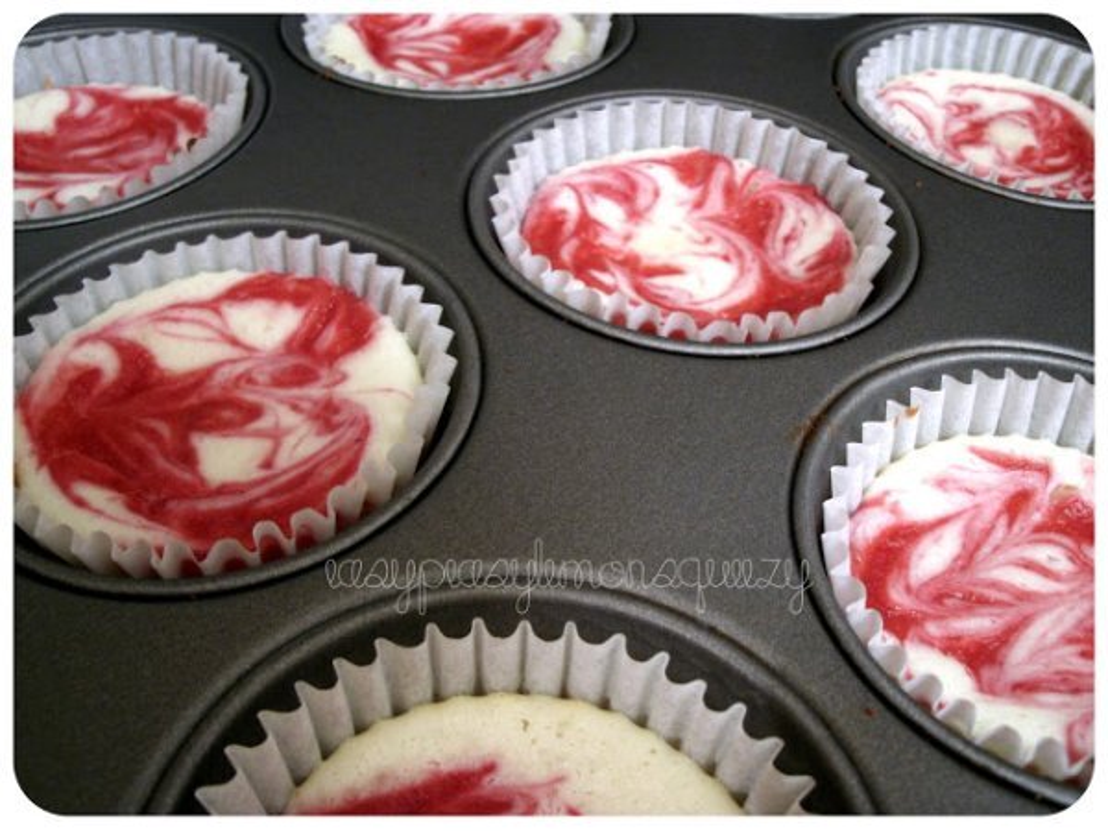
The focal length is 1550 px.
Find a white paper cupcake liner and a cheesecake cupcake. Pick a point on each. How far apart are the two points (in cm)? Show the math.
White paper cupcake liner: at (501, 674), depth ≈ 17.6 cm
Cheesecake cupcake: at (506, 735), depth ≈ 17.3 cm
Gap in the image plane ≈ 0.6 cm
Depth gap = 17.6 - 17.3 = 0.3 cm
Total distance = √(gap in the image plane² + depth gap²) = √(0.6² + 0.3²) = 0.7 cm
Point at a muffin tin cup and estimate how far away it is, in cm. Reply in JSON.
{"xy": [510, 663], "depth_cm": 17.5}
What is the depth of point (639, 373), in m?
0.196
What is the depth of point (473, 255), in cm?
21.1
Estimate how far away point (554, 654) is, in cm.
17.3
